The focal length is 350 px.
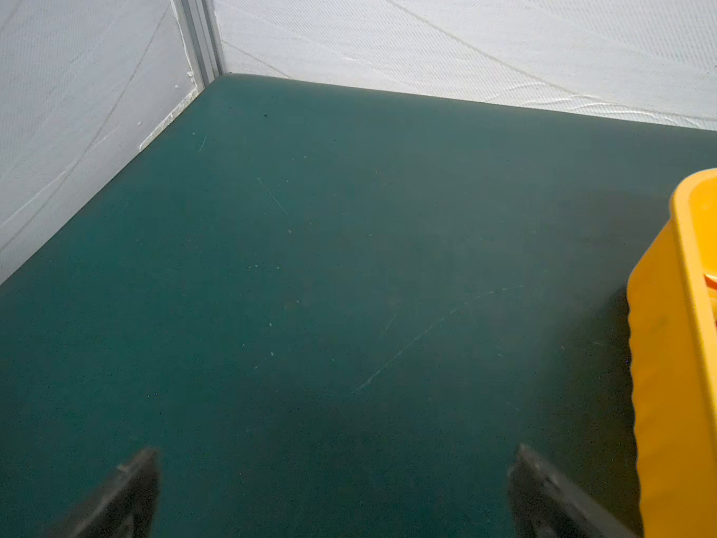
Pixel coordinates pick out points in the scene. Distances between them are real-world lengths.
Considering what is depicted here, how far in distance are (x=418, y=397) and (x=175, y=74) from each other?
0.42 meters

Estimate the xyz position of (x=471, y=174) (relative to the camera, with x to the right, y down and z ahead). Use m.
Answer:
(0.092, -0.074, 0.304)

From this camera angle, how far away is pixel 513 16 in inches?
13.42

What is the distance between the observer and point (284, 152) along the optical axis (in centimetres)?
31.9

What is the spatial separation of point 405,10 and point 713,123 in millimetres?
309

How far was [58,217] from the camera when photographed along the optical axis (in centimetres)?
28.4

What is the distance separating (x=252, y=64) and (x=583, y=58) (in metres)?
0.35

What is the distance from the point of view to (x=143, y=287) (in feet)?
0.72

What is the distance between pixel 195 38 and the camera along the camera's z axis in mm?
394

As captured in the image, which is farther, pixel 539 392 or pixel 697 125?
pixel 697 125

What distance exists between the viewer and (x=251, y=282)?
0.23 meters

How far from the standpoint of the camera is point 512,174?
1.001 ft

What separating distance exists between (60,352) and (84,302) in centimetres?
3.3

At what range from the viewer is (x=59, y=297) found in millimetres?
214

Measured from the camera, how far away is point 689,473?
13.0 cm

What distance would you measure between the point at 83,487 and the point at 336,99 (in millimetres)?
364

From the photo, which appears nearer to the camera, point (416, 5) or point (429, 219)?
point (429, 219)

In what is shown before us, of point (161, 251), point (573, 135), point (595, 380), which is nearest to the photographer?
point (595, 380)

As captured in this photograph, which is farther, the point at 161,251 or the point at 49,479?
the point at 161,251

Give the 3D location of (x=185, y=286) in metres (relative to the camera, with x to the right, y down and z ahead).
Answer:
(-0.114, 0.011, 0.222)

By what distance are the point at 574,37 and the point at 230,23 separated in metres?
0.36

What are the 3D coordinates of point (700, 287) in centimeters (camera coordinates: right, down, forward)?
(13.1, 0.7, 14.8)

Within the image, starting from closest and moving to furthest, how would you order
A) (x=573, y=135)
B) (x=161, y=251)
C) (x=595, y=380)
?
(x=595, y=380)
(x=161, y=251)
(x=573, y=135)
